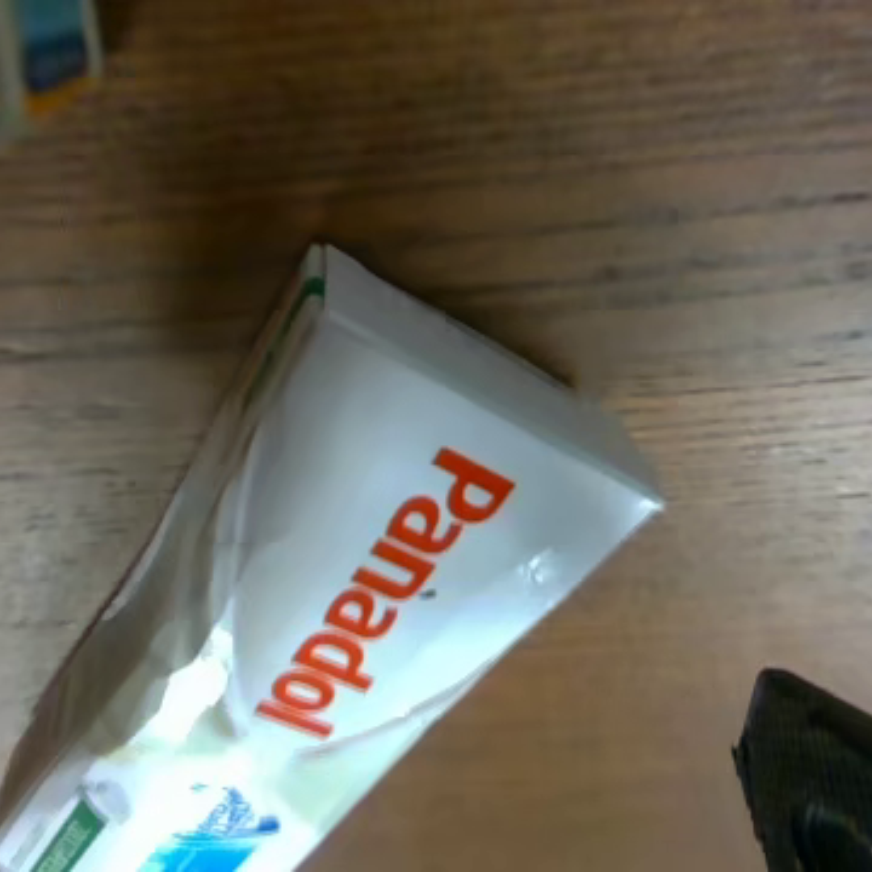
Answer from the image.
Could you tell me the side and height adjustment to line the gripper up with the white Panadol box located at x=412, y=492 in cm? Answer in a sentence.
Answer: Adjust 0.6cm right and 2.5cm up.
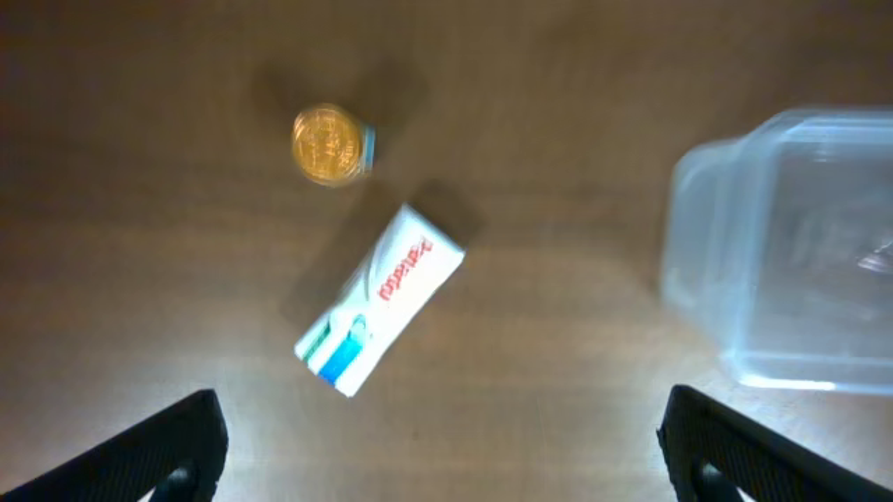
Could you tell me the side and height adjustment to line the gripper up with the small gold-lidded jar in cm? Answer in a sentence.
Answer: Adjust 6.3cm left and 1.7cm up.
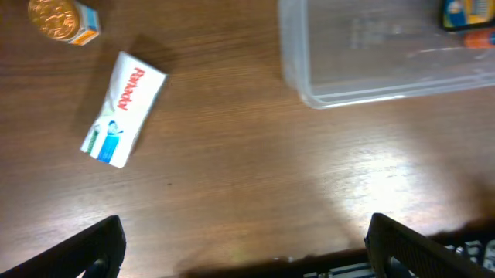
Could you tell me the side and height adjustment to line the gripper up with the small bottle located at x=478, y=38 in cm? Answer in a sentence.
Answer: Adjust 28.9cm right and 4.8cm up.
